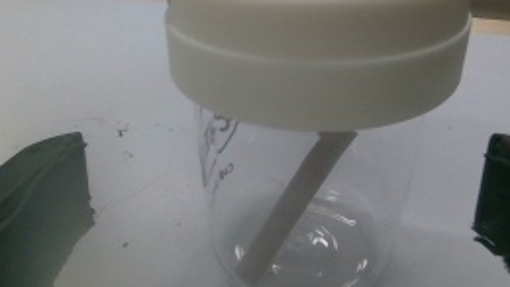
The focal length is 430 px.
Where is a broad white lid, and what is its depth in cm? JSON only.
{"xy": [316, 48], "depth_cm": 8.7}
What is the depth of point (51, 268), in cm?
6.9
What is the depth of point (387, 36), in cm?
8.7
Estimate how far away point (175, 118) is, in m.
0.27
